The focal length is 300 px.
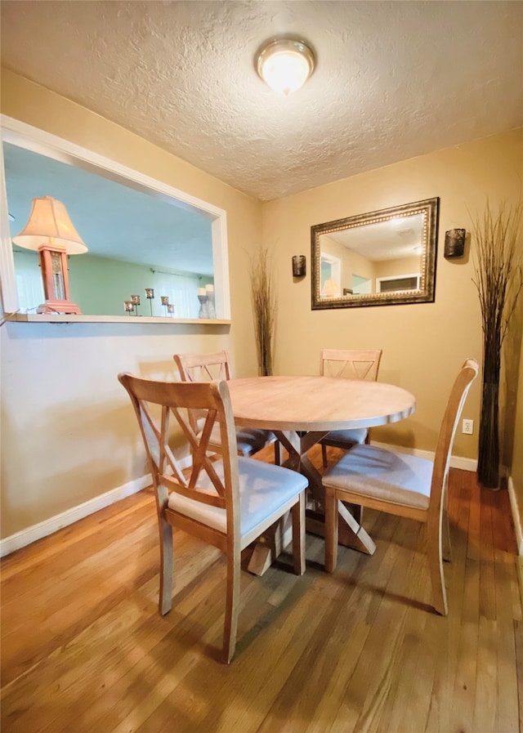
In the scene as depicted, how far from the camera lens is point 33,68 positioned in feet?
4.49

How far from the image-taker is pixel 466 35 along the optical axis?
1.25 meters

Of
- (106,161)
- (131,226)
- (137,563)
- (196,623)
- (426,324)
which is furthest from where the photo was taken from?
(131,226)

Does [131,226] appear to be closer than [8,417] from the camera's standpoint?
No

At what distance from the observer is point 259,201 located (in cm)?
289

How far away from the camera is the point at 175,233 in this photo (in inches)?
152

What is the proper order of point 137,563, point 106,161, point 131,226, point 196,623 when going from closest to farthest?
point 196,623 < point 137,563 < point 106,161 < point 131,226

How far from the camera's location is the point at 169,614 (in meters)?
1.12

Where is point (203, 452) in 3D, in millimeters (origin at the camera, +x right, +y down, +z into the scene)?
(-175, 257, 885)

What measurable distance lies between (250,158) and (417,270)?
4.86ft

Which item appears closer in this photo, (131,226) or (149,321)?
(149,321)

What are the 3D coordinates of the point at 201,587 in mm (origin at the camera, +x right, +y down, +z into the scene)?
(-253, 929, 1242)

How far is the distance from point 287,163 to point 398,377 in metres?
1.86

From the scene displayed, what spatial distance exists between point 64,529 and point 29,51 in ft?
7.58

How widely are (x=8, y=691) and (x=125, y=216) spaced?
12.0ft

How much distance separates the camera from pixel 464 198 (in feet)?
6.66

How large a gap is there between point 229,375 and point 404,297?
1466mm

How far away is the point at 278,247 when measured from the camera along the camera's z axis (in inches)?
114

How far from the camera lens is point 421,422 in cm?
234

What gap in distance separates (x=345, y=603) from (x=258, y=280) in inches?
98.6

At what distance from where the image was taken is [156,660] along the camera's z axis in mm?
965

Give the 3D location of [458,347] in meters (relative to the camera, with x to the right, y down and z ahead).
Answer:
(1.43, -0.14, 2.14)

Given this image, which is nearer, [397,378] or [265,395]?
[265,395]
